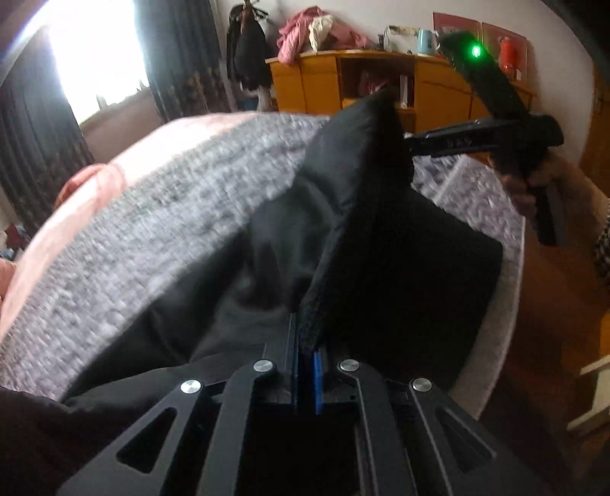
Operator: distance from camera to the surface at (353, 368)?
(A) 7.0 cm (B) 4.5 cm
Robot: A
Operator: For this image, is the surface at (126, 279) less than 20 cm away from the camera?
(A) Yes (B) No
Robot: B
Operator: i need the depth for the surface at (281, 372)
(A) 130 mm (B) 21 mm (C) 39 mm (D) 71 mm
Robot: D
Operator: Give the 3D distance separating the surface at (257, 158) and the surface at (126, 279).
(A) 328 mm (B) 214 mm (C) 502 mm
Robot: A
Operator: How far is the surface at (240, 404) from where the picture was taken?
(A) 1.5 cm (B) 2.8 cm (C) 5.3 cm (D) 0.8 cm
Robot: C
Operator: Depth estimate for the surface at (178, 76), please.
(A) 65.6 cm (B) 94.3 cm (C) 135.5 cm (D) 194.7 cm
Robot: D
